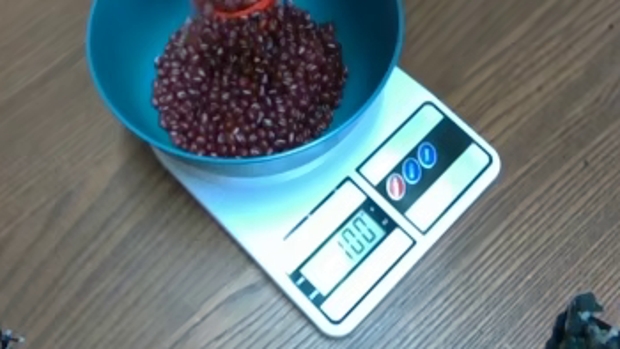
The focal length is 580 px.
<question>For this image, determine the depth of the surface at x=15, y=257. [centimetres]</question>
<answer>~35.5 centimetres</answer>
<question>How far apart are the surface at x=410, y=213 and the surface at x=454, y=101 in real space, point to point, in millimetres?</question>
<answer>~93 millimetres</answer>
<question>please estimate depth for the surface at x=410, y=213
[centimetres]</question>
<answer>~34.4 centimetres</answer>
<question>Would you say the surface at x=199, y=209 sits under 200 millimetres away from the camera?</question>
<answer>No</answer>
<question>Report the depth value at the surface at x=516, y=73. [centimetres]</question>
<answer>~39.7 centimetres</answer>
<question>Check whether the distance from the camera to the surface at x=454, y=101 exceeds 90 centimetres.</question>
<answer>No</answer>
